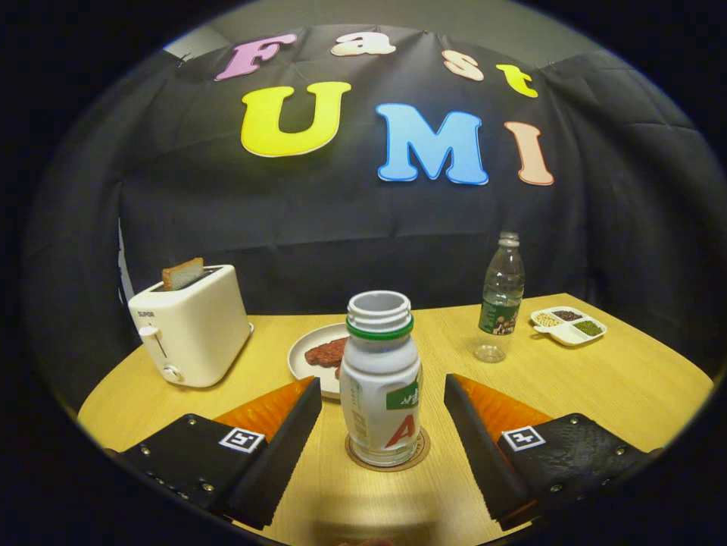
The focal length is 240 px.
plate (x, y):
(298, 365)
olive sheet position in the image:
olive sheet not found
the round coaster distance from viewpoint (millimeters):
170
the spot at (510, 309) observed depth (millimeters):
306
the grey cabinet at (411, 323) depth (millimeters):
not in frame
